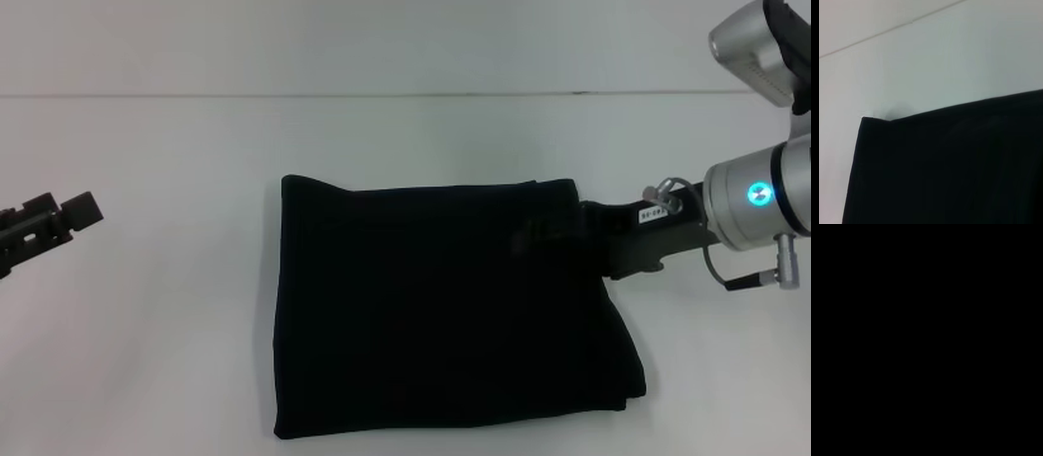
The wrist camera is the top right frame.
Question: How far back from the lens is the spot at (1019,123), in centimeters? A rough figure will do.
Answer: 25 centimeters

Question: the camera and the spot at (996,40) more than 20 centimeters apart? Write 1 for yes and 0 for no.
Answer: 1

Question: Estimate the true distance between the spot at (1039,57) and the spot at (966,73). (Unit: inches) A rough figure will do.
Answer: 3 inches

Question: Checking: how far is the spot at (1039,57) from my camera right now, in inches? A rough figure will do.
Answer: 10 inches

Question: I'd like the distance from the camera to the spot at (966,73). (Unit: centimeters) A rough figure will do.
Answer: 32 centimeters

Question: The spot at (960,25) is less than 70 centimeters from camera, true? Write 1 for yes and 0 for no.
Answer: 1

